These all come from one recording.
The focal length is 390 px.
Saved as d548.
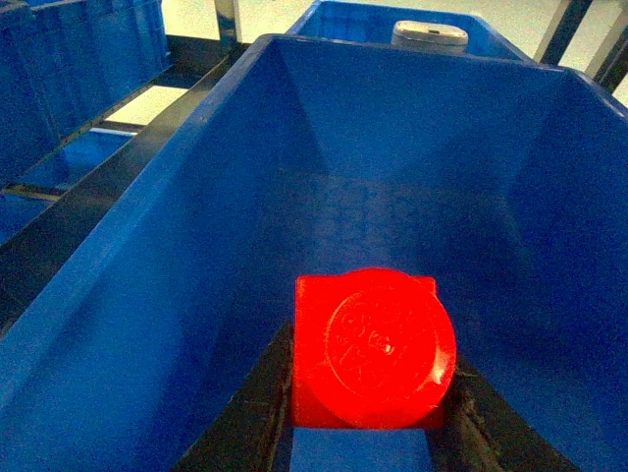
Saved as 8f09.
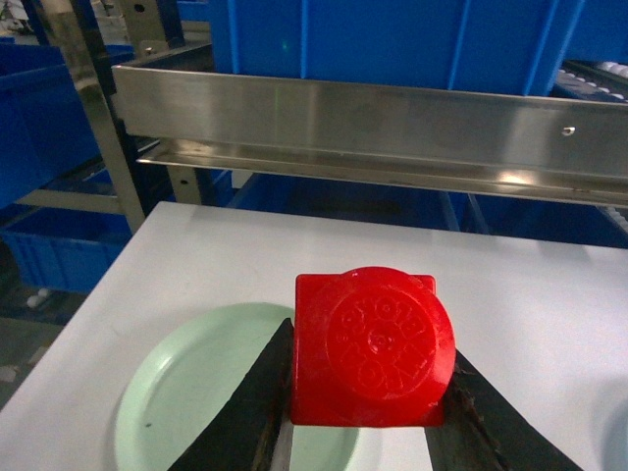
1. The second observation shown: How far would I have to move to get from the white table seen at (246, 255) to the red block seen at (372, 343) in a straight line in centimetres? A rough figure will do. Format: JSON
{"answer_cm": 38}
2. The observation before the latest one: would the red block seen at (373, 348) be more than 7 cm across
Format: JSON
{"answer": false}
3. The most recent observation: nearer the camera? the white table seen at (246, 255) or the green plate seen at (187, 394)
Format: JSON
{"answer": "green plate"}
